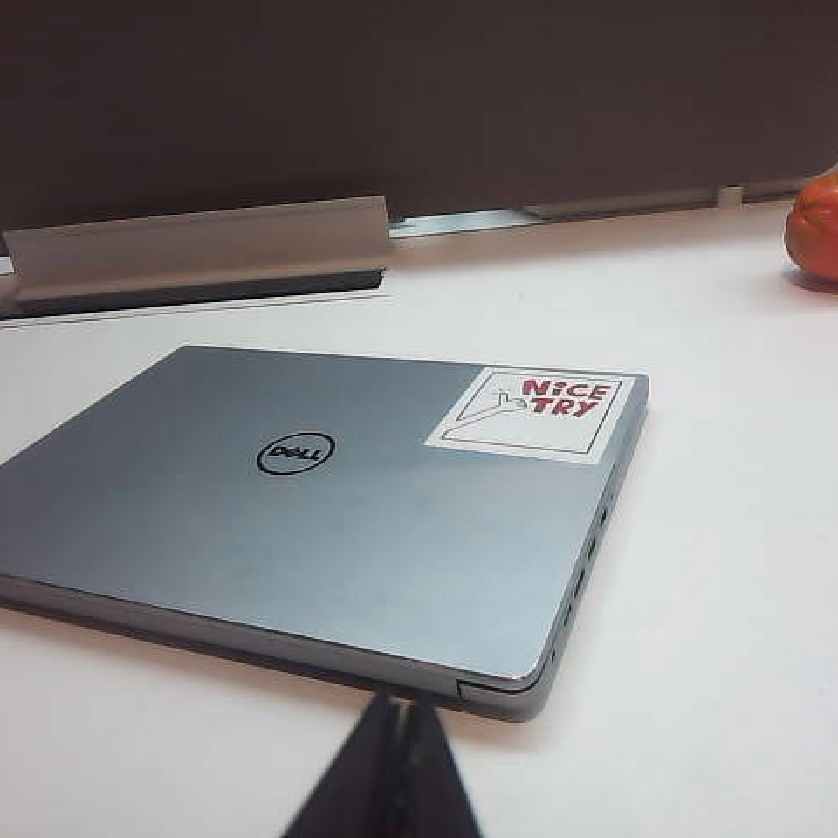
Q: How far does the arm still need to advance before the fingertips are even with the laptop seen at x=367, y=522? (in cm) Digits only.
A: 21.0
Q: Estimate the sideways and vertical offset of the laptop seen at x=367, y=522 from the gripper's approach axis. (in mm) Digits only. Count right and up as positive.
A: (-45, -141)
